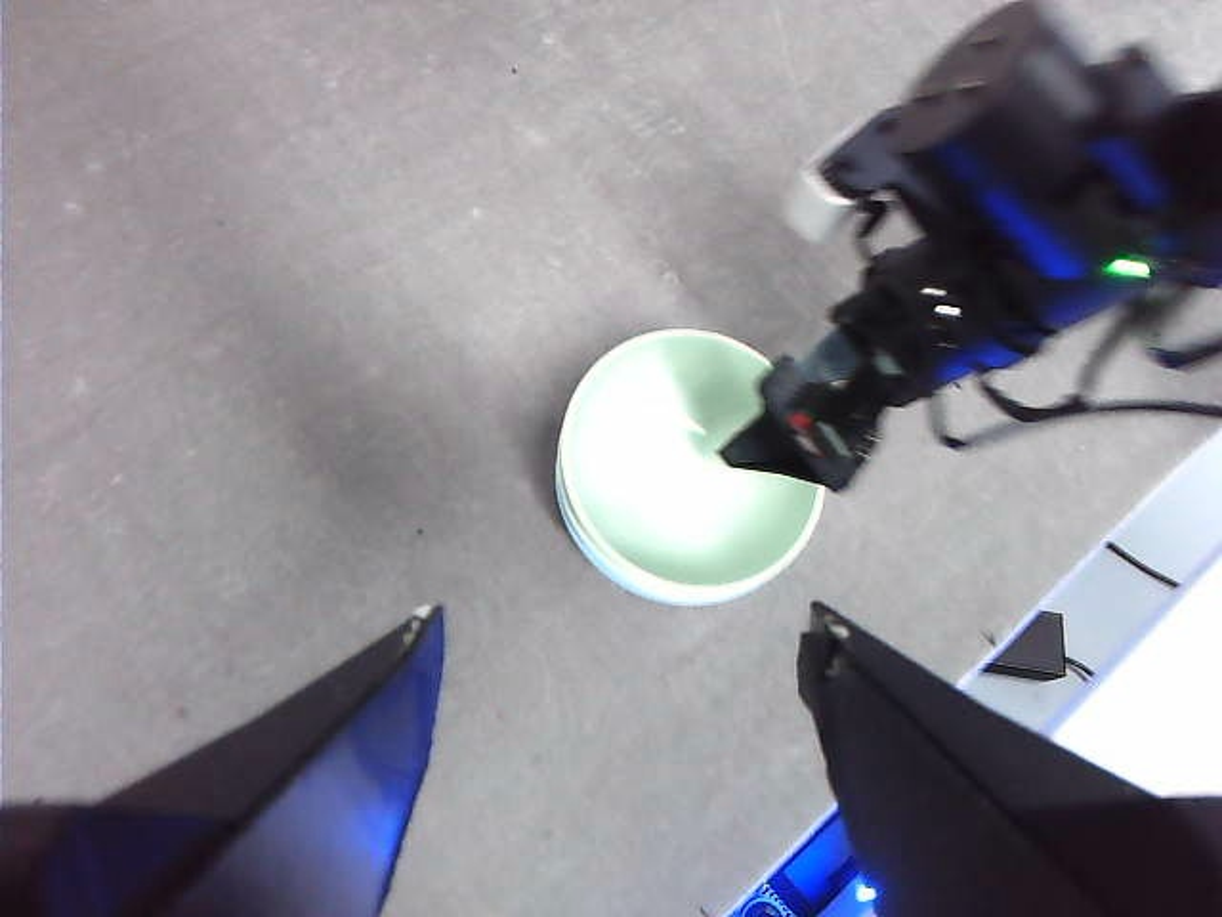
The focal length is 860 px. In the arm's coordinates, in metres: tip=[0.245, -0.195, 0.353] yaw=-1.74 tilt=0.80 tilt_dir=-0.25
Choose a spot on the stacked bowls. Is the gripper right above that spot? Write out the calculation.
Stacked bowls: pixel (661, 476)
Where the gripper would land: (570, 796)
Offset right in the image ≈ 0.049 m
Offset up in the image ≈ 0.172 m
Image right, in the arm's axes = (cos(yaw), sin(yaw)) = (cos(-1.74), sin(-1.74)) = (-0.168, -0.986)
Image up, in the arm's axes = (-sin(yaw), cos(yaw)) = (0.986, -0.168)
Move = offset right × image right + offset up × image up = 0.049 × (-0.168, -0.986) + 0.172 × (0.986, -0.168) = (0.161, -0.077) m
Target = tip + move = (0.245, -0.195) + (0.161, -0.077) = (0.406, -0.272) m
Distance to move = √(0.161² + (-0.077)²) = 0.178 m
Lined up (within 0.02 m)? 0.178 ≥ 0.02, so no
